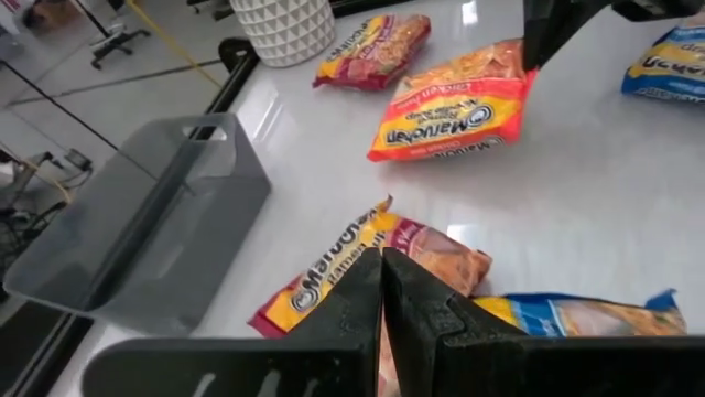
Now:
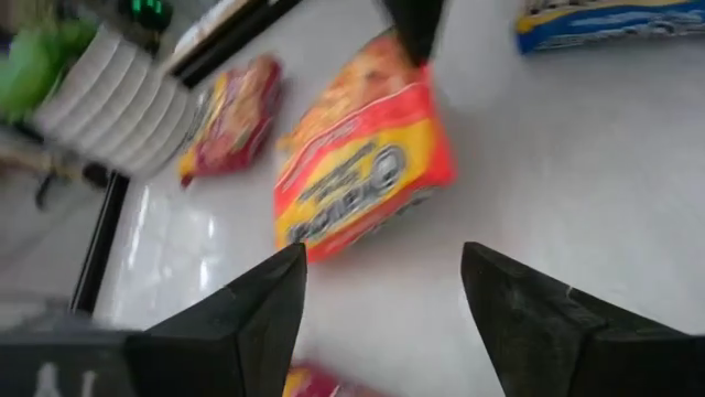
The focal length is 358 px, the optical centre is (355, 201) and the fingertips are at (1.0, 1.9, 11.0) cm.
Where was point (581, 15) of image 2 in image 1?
[677, 79]
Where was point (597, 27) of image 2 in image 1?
[684, 91]
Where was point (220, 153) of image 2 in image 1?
[365, 71]
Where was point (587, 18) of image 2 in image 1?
[680, 82]
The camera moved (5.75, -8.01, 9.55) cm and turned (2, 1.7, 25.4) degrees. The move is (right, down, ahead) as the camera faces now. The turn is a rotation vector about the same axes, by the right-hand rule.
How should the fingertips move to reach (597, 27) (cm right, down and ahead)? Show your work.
In image 1: (684, 91)
Lens distortion: small
With the camera's turn undone = (684, 91) rotated by (-2, -1.7, -25.4) degrees = (588, -16)
Parallax in y = -16 - 27 = -43 px
Pixels from centre = -16 - 201 = -217 px
Depth = (focal length × move down - pixels from centre × move ahead) / parallax = (358 × (-8.01) - (-217) × 9.55) / (-43) = (-2867.58 - (-2072.35)) / (-43) = -795.23 / (-43) = 18.5 cm
Right of the camera ≈ 12.7 cm
Down from the camera ≈ -9.2 cm
From the fingertips = (right, down, depth) - fingertips = (12.7, -9.2, 18.5) - (1.0, 1.9, 11.0) = (11.7, -11.1, 7.5) cm
If I closed now, would that point be between the fingertips? no
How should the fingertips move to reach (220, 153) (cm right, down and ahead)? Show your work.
In image 1: (365, 71)
Lens distortion: small
With the camera's turn undone = (365, 71) rotated by (-2, -1.7, -25.4) degrees = (301, 95)
Parallax in x = 301 - 220 = 81 px
Pixels from centre = 301 - 355 = -54 px
Depth = (focal length × move right - pixels from centre × move ahead) / parallax = (358 × 5.75 - (-54) × 9.55) / 81 = (2058.5 - (-515.7)) / 81 = 2574.2 / 81 = 31.8 cm
Right of the camera = (x - centre x) × depth / focal length = (220 - 355) × 31.8 / 358 = -12.0 cm
Down from the camera = (y - centre y) × depth / focal length = (153 - 201) × 31.8 / 358 = -4.3 cm
From the fingertips = (right, down, depth) - fingertips = (-12.0, -4.3, 31.8) - (1.0, 1.9, 11.0) = (-13.0, -6.2, 20.8) cm
If I closed now, would that point be between the fingertips? no
